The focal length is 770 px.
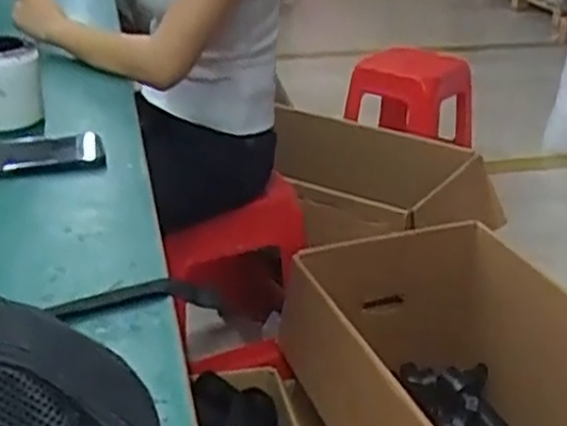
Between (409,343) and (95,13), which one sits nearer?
(409,343)

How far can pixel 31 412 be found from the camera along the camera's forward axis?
1.353 ft

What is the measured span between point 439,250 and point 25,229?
1.003m

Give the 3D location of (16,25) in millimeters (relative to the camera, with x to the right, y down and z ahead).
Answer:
(-431, -304, 1255)

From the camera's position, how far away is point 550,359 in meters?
1.293

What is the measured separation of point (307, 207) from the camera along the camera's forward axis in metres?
1.754

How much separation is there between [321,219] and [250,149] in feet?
1.478

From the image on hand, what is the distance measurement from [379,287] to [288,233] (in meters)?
0.263

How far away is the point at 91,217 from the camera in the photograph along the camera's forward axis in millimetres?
714

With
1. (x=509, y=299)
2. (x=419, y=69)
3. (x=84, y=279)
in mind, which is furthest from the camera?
(x=419, y=69)

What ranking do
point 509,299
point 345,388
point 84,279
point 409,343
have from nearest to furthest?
point 84,279 → point 345,388 → point 509,299 → point 409,343

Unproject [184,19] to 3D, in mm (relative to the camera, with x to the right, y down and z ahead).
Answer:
(-154, -303, 1207)

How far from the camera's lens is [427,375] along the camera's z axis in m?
1.641

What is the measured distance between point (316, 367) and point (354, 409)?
0.163 m

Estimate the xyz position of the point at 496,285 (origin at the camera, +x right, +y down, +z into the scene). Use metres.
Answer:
(0.418, 0.143, 1.504)

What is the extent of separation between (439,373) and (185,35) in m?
0.941

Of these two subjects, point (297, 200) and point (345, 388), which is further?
point (297, 200)

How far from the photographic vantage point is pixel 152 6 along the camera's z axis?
130.0 cm

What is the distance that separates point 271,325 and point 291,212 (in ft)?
1.486

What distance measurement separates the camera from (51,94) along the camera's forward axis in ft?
3.622

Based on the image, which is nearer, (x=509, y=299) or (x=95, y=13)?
(x=509, y=299)

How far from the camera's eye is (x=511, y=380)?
1.478 m

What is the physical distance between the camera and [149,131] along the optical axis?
4.141ft
